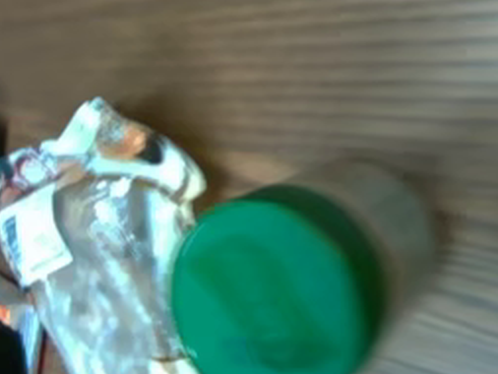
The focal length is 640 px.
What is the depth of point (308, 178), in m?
0.231
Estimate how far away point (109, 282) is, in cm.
28.7
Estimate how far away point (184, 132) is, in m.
0.298
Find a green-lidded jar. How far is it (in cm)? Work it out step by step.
Location: (308, 258)
Edge pixels: (211, 212), (379, 338)
Size in the image = √((379 - 211)² + (338 - 212)²) = 210 px
Actual size ≈ 6.1 cm
Depth = focal length · actual size / size in the image = 640 · 6.1 / 210 = 18.6 cm
